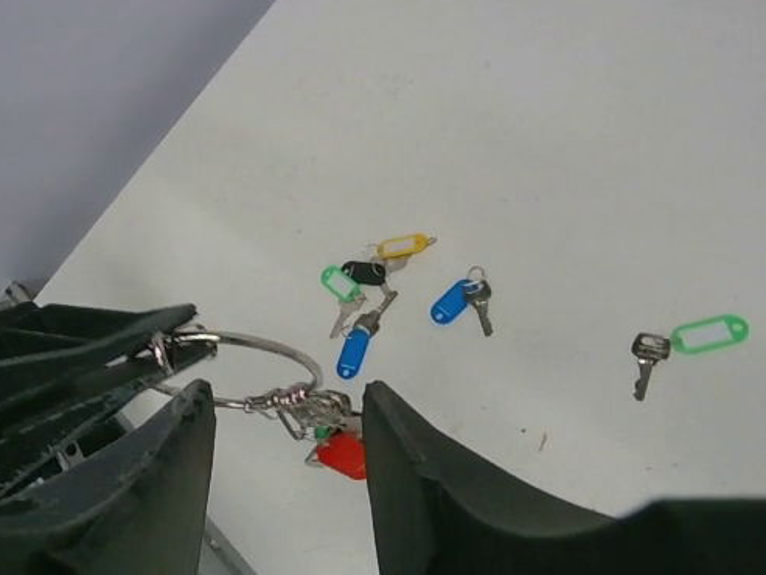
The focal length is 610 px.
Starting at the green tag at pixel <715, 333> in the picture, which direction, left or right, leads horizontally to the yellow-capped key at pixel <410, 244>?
left
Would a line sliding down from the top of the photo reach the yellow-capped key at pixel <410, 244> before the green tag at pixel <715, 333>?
yes
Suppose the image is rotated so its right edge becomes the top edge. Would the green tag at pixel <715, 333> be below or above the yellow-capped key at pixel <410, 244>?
above
